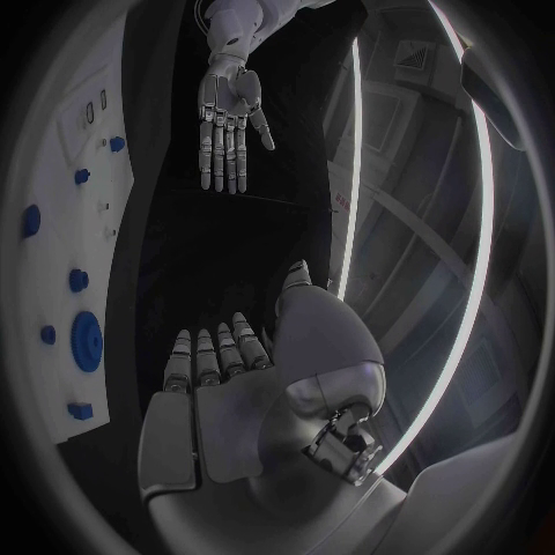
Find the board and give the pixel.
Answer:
(81, 219)

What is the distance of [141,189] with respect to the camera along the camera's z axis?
0.997 ft

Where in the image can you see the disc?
(87, 340)
